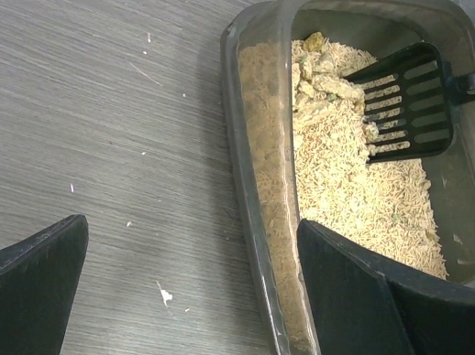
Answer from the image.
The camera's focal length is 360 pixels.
<question>Tell me the distance from the camera to the black slotted scoop at 413,91.
A: 0.581 meters B: 1.051 meters C: 0.177 meters D: 0.321 meters</question>
<answer>D</answer>
<question>After going 0.2 meters forward, am I still short of the handle at 469,86?
A: No B: Yes</question>
<answer>A</answer>
<question>Relative to where the hand is now, is the handle at 469,86 left or right?
A: right B: left</question>
<answer>A</answer>
<question>For the next grasp on the black slotted scoop at 413,91, shift left or shift right?
A: left B: right</question>
<answer>B</answer>
